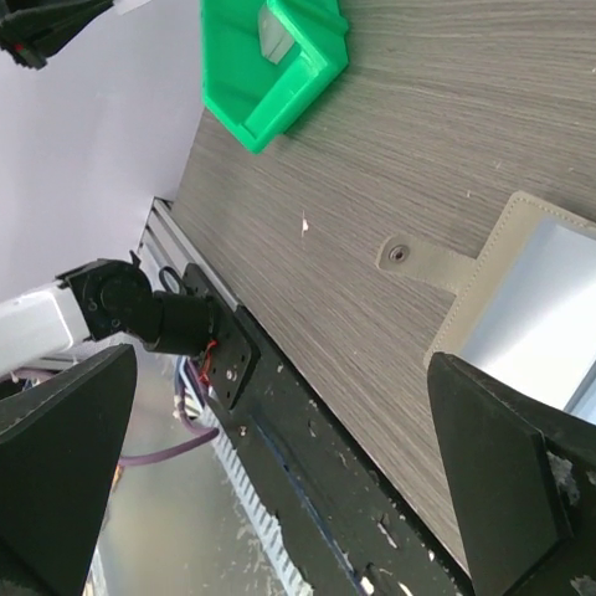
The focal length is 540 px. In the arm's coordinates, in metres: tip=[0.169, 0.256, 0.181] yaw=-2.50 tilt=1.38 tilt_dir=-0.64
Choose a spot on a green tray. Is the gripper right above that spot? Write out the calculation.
Green tray: pixel (289, 87)
Going straight down, the gripper lands at: (594, 410)
Gap right in the image ≈ -0.166 m
Gap up in the image ≈ 0.271 m
Image right, in the arm's axes = (cos(yaw), sin(yaw)) = (cos(-2.50), sin(-2.50)) = (-0.801, -0.598)
Image up, in the arm's axes = (-sin(yaw), cos(yaw)) = (0.598, -0.801)
Move = gap right × image right + gap up × image up = -0.166 × (-0.801, -0.598) + 0.271 × (0.598, -0.801) = (0.295, -0.118) m
Goal = tip + move = (0.169, 0.256) + (0.295, -0.118) = (0.464, 0.138) m
Distance to move = √(0.295² + (-0.118)²) = 0.318 m
Lined up (within 0.02 m)? 0.318 ≥ 0.02, so no
